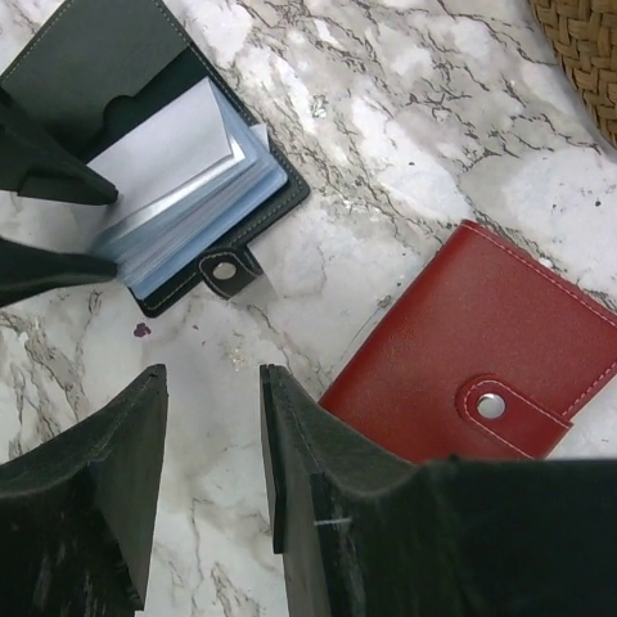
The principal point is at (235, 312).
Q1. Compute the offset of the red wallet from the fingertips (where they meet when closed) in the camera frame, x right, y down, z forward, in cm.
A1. (10.3, -0.5, 4.0)

